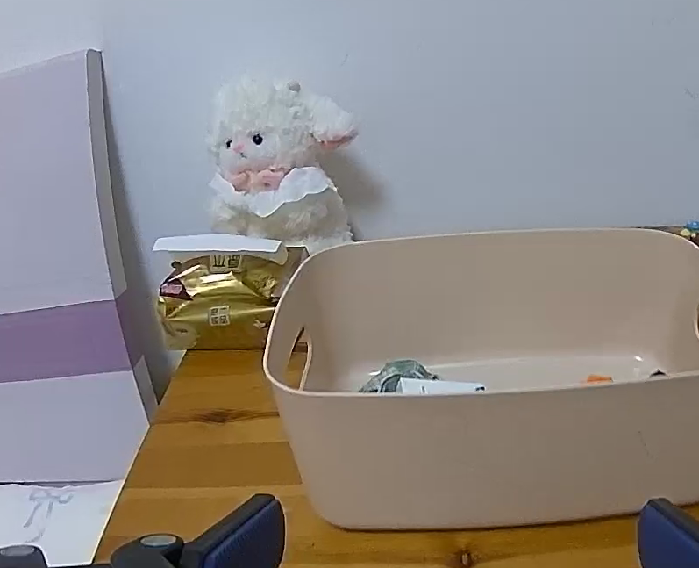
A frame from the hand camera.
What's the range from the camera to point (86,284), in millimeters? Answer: 721 millimeters
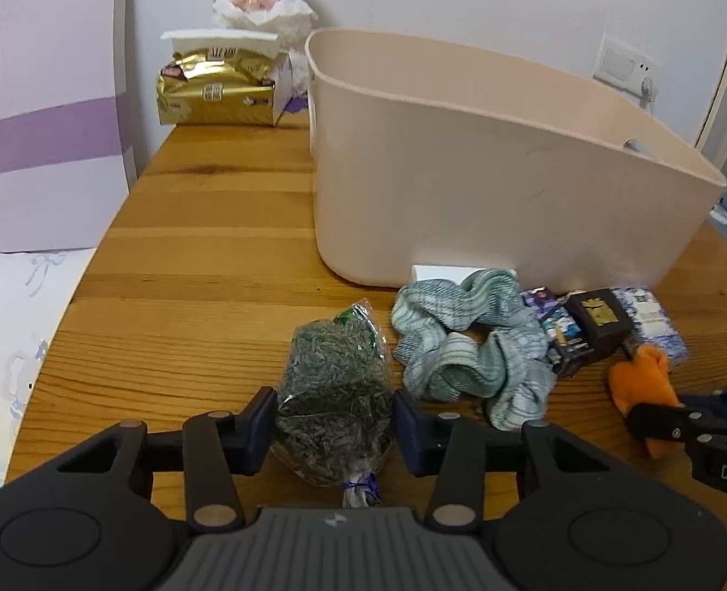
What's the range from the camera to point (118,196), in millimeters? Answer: 515 millimeters
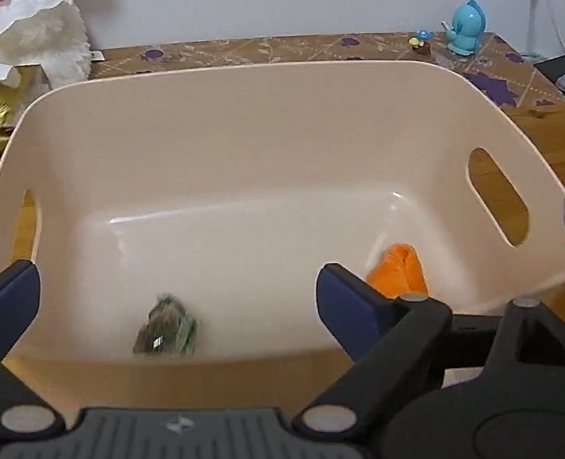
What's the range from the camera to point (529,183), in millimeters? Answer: 276 millimeters
